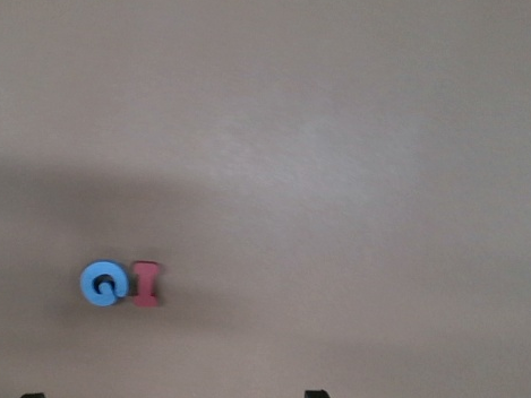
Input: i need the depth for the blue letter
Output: 306 millimeters.
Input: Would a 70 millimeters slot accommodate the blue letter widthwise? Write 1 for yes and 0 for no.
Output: 1
